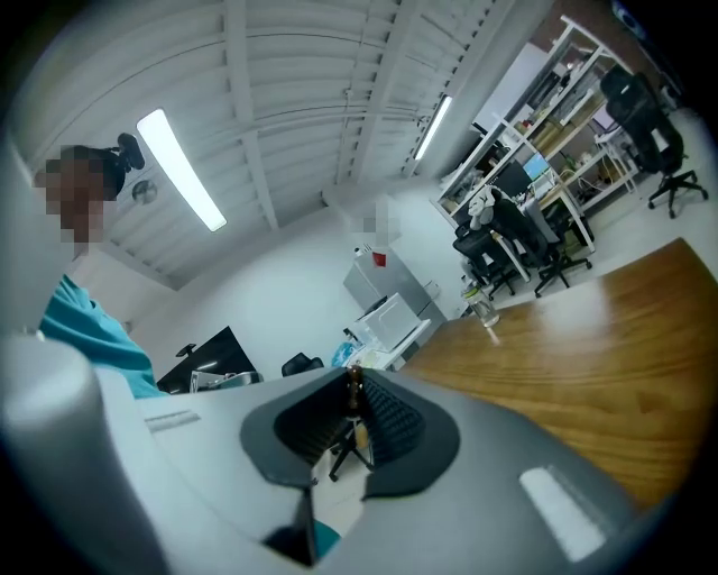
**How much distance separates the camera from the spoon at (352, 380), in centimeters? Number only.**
9.8

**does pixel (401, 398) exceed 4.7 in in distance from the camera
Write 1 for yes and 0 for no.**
0

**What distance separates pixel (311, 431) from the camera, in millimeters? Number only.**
65

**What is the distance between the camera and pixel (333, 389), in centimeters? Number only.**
8.6

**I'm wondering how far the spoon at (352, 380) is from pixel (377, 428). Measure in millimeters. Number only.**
33

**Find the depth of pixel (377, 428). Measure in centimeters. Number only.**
8.1

